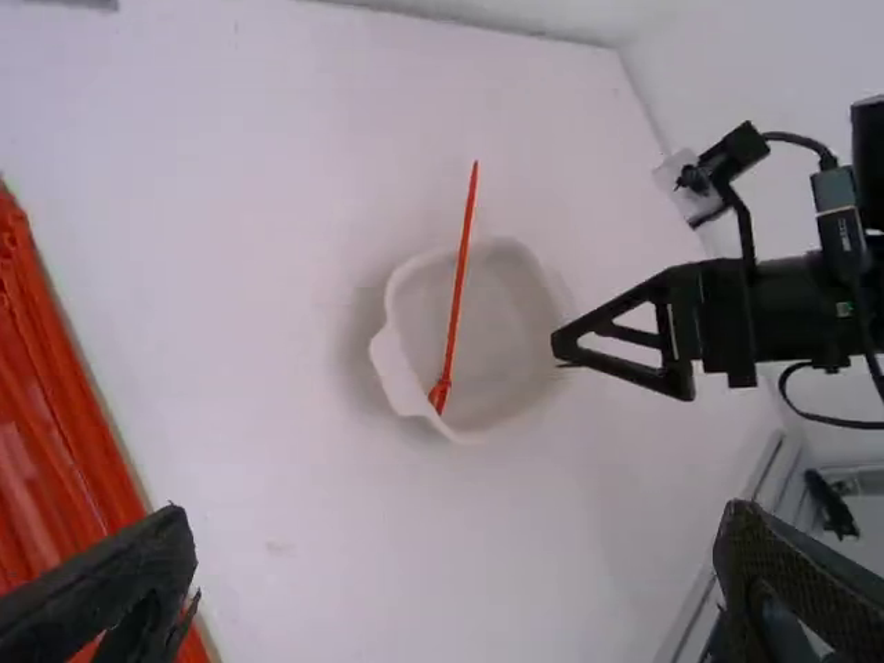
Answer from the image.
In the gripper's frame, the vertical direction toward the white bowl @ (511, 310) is down.
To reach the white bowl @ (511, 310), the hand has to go right.
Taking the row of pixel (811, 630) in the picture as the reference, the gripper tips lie above it.
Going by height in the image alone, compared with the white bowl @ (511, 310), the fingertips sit lower.
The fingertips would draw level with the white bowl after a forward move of 39.0 cm.
